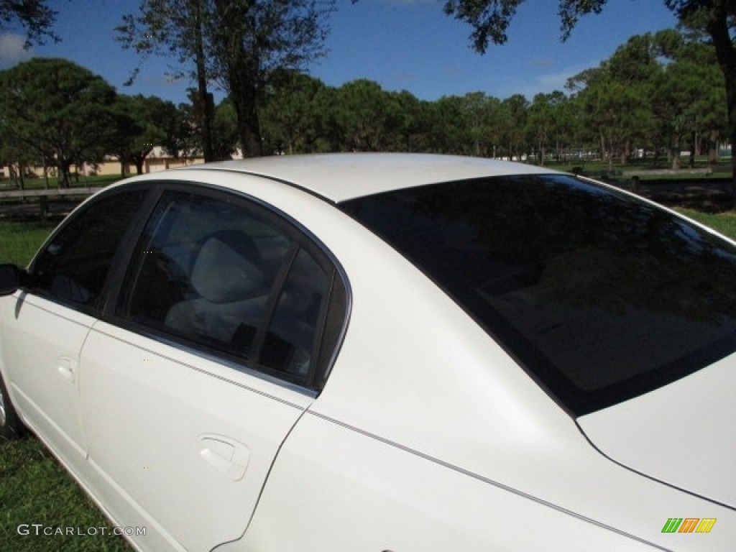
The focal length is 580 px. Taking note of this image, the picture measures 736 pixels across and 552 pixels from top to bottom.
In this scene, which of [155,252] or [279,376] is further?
[155,252]

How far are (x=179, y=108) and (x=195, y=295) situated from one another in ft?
212

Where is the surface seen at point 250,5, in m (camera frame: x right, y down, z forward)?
(-2.71, -6.24, 13.42)

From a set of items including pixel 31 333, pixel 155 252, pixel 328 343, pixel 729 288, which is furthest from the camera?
pixel 31 333

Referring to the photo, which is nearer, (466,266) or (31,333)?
(466,266)

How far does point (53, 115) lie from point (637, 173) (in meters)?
28.6

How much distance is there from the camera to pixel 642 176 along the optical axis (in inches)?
1171

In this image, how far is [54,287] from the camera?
2648 mm

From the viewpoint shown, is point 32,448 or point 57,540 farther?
point 32,448

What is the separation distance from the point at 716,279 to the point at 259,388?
1388mm

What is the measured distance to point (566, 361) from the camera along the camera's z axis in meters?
1.25

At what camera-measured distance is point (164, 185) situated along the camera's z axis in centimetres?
219

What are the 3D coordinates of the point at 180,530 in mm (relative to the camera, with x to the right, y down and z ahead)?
(-545, 737, 1688)

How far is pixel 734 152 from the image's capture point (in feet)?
46.5

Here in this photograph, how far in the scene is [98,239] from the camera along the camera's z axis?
2521mm

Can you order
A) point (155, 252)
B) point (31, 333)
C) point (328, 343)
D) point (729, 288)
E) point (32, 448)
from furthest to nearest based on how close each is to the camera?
point (32, 448) > point (31, 333) > point (155, 252) > point (729, 288) > point (328, 343)

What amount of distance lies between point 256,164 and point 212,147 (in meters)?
14.7

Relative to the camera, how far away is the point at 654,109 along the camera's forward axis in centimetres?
4422

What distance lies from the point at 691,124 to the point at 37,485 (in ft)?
154

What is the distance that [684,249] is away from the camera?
1.90m

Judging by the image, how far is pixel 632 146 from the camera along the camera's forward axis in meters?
56.7

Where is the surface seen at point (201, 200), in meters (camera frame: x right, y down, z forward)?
(-0.58, -0.26, 2.03)

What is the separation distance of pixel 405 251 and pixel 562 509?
693 millimetres
